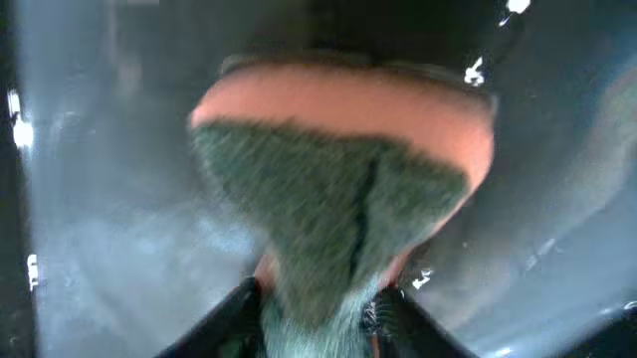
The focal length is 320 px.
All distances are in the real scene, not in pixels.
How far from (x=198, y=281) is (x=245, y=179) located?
6.1 centimetres

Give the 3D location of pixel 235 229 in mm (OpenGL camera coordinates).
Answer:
(-25, -15, -98)

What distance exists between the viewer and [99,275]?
0.391ft

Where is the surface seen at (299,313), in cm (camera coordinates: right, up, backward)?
(-0.5, -3.3, -7.8)

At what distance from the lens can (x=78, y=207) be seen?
0.338 feet

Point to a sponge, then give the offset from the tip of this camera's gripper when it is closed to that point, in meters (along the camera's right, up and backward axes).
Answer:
(338, 199), offset (0.005, 0.030, 0.029)

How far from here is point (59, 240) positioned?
112mm

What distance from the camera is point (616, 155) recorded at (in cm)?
6.9

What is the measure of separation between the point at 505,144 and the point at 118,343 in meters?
0.17

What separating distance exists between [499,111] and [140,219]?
0.342 feet

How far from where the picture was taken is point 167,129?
84mm

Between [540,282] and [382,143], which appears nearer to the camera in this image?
[382,143]

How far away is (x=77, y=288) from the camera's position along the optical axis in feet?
0.41

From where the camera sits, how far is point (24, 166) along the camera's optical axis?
3.83 inches

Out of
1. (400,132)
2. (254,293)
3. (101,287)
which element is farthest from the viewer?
(101,287)

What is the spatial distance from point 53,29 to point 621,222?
142 mm

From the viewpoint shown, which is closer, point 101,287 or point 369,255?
point 369,255

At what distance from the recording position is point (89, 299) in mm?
128
